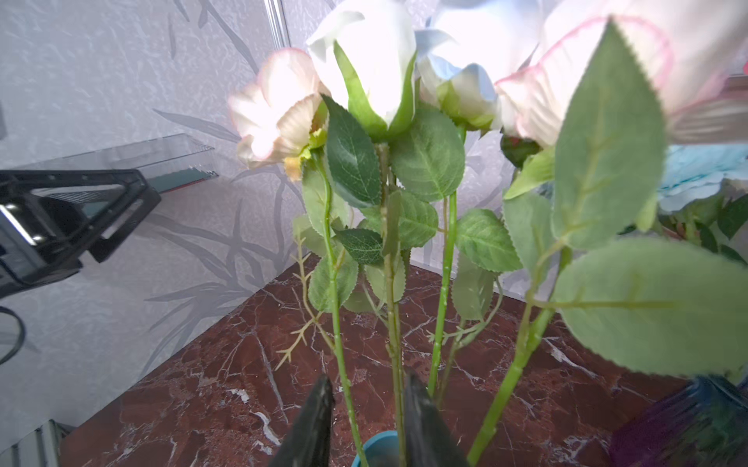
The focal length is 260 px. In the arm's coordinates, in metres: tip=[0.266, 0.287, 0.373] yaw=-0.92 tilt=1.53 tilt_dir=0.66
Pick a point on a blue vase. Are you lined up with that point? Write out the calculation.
Blue vase: pixel (380, 448)
Going straight down, the gripper lands: below the image
Gap right in the image ~ -0.009 m
Gap up in the image ~ 0.051 m
Image right, in the arm's axes = (cos(yaw), sin(yaw)) = (cos(-0.92), sin(-0.92)) = (0.606, -0.796)
Image up, in the arm's axes = (-sin(yaw), cos(yaw)) = (0.796, 0.606)
Move = gap right * image right + gap up * image up = -0.009 * (0.606, -0.796) + 0.051 * (0.796, 0.606) = (0.035, 0.038) m
New position = tip + move = (0.266, 0.287) + (0.035, 0.038) = (0.301, 0.325) m
Length of the move = sqrt(0.035**2 + 0.038**2) = 0.052 m
Lined up (within 0.02 m)? 0.052 >= 0.02, so no
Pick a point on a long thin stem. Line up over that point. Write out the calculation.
Long thin stem: pixel (453, 197)
Going straight down, the gripper lands: below the image
Gap right in the image ~ 0.059 m
Gap up in the image ~ 0.091 m
Image right, in the arm's axes = (cos(yaw), sin(yaw)) = (cos(-0.92), sin(-0.92)) = (0.606, -0.796)
Image up, in the arm's axes = (-sin(yaw), cos(yaw)) = (0.796, 0.606)
Move = gap right * image right + gap up * image up = 0.059 * (0.606, -0.796) + 0.091 * (0.796, 0.606) = (0.108, 0.008) m
New position = tip + move = (0.266, 0.287) + (0.108, 0.008) = (0.374, 0.295) m
Length of the move = sqrt(0.108**2 + 0.008**2) = 0.108 m
Already lined up (within 0.02 m)? 0.108 >= 0.02, so no
